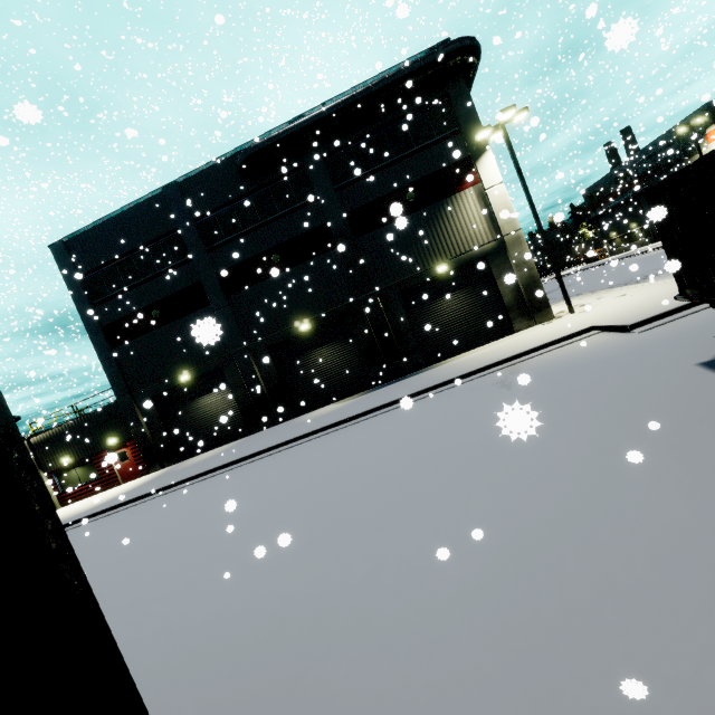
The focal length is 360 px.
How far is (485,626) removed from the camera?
11.4 ft

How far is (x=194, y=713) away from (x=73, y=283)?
2461 cm

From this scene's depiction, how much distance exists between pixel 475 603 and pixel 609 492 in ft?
7.68

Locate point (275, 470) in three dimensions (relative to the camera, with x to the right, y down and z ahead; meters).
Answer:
(-2.79, 3.86, 12.16)

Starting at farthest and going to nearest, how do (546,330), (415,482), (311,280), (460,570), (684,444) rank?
(311,280) > (546,330) > (415,482) > (684,444) > (460,570)

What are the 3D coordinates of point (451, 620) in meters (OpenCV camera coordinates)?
(0.97, 2.71, 3.68)

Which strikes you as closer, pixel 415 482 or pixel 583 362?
pixel 415 482

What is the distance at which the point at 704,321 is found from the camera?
9656mm

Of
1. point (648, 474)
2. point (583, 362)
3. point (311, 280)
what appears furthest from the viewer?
point (311, 280)

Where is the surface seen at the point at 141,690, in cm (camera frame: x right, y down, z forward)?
(-271, 418, 448)

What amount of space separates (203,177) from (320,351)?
1170cm

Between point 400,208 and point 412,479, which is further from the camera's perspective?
point 412,479

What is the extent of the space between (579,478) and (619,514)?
38.5 inches

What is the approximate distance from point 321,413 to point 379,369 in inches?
162

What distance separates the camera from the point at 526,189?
679 inches

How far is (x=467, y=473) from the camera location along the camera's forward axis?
664 cm

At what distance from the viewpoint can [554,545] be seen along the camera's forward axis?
4.11 metres

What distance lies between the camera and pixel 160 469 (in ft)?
71.7

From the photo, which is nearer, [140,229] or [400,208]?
[400,208]

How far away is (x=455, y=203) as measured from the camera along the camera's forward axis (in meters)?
18.6

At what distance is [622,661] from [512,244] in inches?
728

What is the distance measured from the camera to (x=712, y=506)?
3787 millimetres

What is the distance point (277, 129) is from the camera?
19.2 meters
